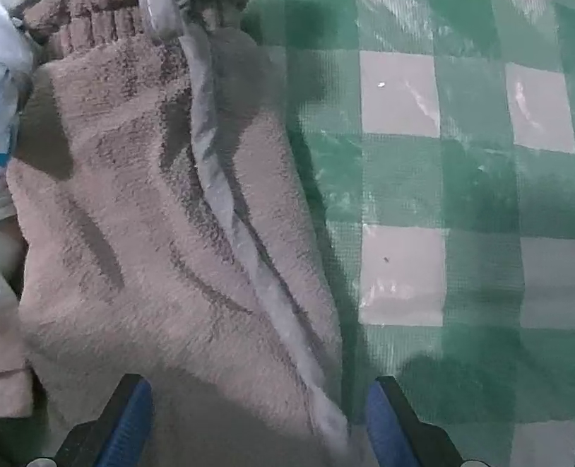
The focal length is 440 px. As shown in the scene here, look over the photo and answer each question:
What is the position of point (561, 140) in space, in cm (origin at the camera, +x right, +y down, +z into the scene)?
(11.0, -4.0, 14.8)

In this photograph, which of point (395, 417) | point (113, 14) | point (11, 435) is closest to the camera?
point (395, 417)

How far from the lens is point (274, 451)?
0.357 ft

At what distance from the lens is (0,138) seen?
0.104m

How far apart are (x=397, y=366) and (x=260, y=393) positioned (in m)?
0.051

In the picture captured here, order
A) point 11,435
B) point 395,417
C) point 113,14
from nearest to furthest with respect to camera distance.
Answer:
point 395,417 → point 113,14 → point 11,435

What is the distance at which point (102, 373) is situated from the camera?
4.58 inches

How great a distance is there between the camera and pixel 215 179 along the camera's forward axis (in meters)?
0.130

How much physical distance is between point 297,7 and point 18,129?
0.118m

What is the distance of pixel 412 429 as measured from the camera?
8.7 centimetres

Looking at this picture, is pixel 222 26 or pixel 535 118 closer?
pixel 222 26

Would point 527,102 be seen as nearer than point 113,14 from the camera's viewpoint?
No

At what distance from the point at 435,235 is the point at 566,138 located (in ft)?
0.239

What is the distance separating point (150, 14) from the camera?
0.095 meters

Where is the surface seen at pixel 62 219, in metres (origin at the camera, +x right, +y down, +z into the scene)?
(-0.071, -0.006, 0.125)

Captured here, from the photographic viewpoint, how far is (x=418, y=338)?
0.142 metres

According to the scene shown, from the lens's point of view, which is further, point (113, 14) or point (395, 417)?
point (113, 14)

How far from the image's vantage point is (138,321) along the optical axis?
0.122 m

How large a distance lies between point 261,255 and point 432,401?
0.077m

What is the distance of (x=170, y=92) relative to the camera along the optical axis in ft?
0.402

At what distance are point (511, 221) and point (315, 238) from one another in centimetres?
7.4

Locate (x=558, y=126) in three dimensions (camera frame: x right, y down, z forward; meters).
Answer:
(0.110, -0.046, 0.149)

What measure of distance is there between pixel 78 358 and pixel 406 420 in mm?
95
